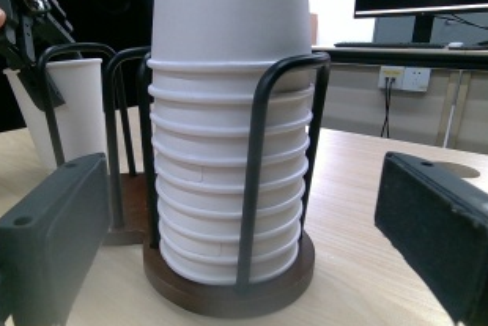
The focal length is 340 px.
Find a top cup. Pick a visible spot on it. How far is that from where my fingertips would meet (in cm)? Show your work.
Where the fingertips would meet: at (240, 169), depth: about 11.2 cm
Top cup: at (232, 3), depth: about 13.9 cm
Ahead = object depth - fingertip depth = 13.9 - 11.2 = 2.7 cm
Right of the fingertips: about -0.1 cm
Down from the fingertips: about -6.6 cm
Straight-line distance = sqrt(ahead^2 + right^2 + down^2) = sqrt(2.7^2 + (-0.1)^2 + (-6.6)^2) = 7.1 cm
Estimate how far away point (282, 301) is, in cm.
17.8
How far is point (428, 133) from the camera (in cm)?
133.7
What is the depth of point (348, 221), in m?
0.269
